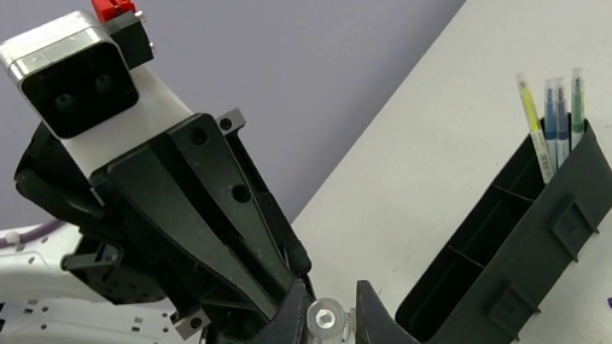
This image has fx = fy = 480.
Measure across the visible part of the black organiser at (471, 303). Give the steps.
True size ≈ 10.4 cm
Edge pixels: (473, 209), (560, 274)
Size in the image = √((560 − 473)² + (274 − 209)²) = 109 px
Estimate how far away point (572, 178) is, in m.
0.398
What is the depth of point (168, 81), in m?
0.665
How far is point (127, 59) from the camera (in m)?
0.207
